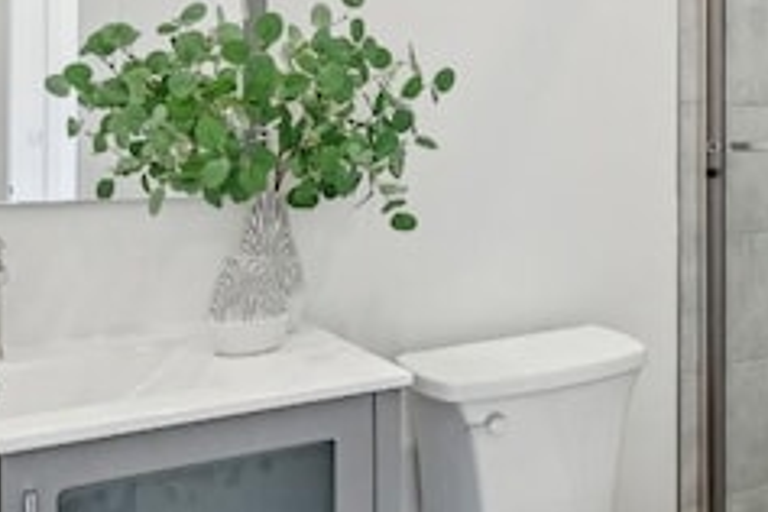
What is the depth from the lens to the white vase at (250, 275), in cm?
137.2
